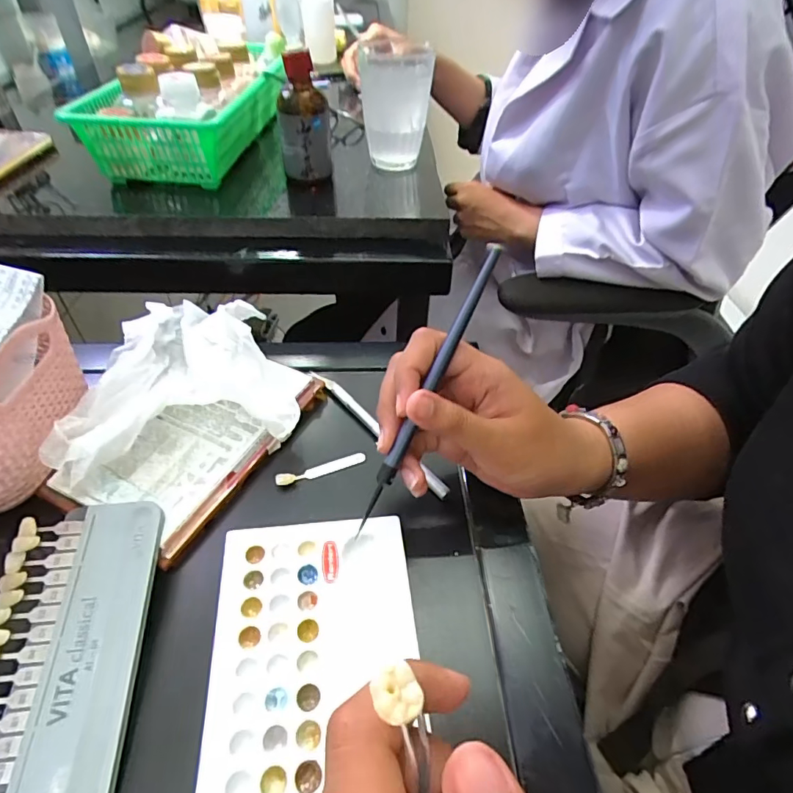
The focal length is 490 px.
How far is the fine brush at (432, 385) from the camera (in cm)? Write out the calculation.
Edges: (498, 244), (355, 537)
Real span parallel to the image plane ≈ 16.1 cm
Span in the image = √((498 - 355)² + (537 - 244)²) = 326 px
Depth = focal length · real span / span in the image = 490 · 16.1 / 326 = 24.2 cm
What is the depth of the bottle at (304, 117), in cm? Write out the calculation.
Edges: (296, 49), (311, 184)
Real span parallel to the image plane ≈ 11.7 cm
Span in the image = √((311 - 296)² + (184 - 49)²) = 136 px
Depth = focal length · real span / span in the image = 490 · 11.7 / 136 = 42.2 cm
